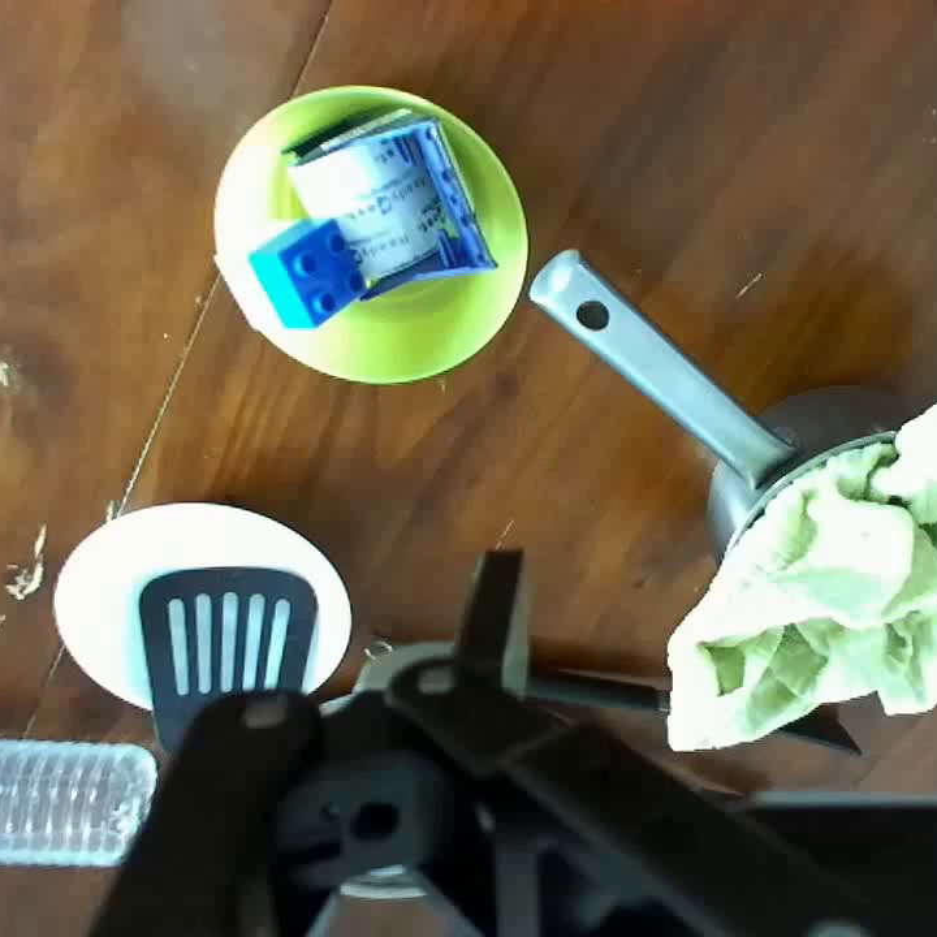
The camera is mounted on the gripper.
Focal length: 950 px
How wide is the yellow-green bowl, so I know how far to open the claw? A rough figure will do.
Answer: 5 inches
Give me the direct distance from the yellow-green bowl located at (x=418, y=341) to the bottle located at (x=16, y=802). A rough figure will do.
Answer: 13 inches
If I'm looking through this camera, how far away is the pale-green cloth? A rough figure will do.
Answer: 16 inches
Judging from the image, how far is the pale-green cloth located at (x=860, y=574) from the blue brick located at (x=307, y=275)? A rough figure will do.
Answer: 10 inches
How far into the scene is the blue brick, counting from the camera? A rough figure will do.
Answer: 14 inches
